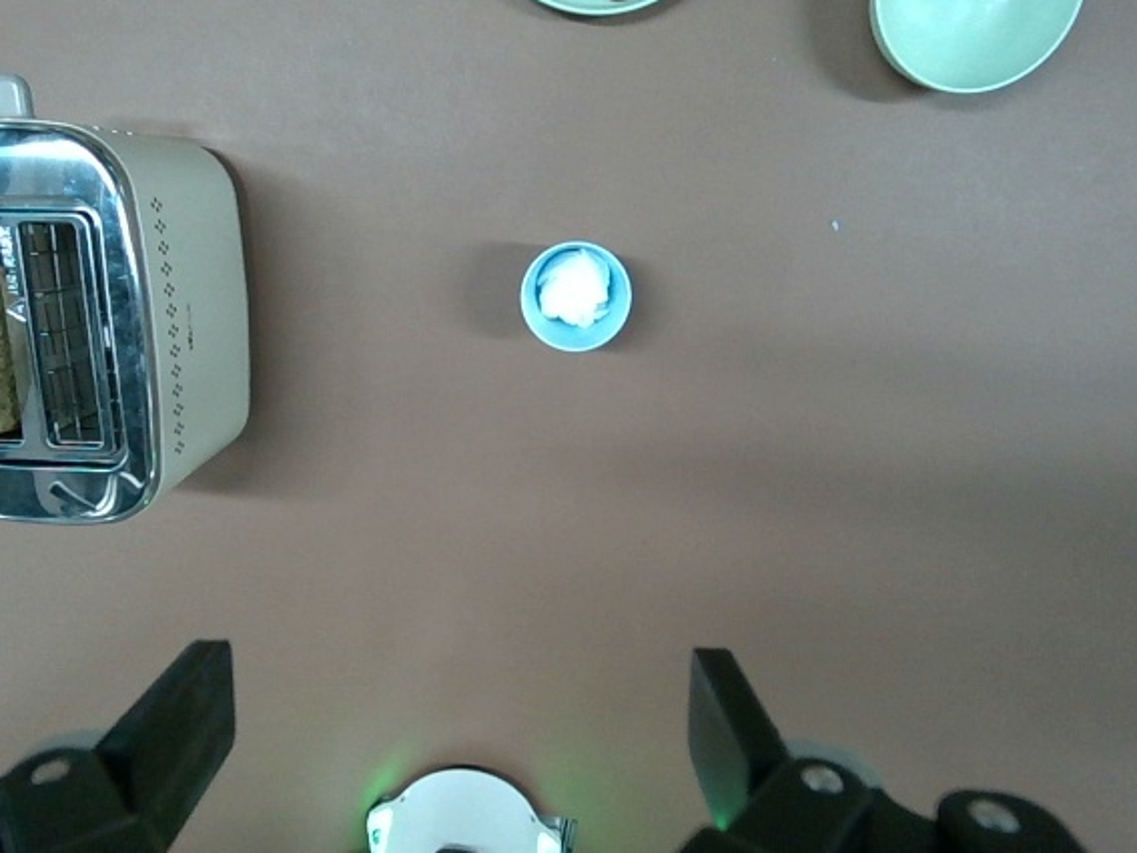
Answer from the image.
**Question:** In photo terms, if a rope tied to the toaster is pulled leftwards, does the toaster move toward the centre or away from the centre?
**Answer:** away from the centre

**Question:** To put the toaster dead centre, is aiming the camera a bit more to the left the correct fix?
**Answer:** yes

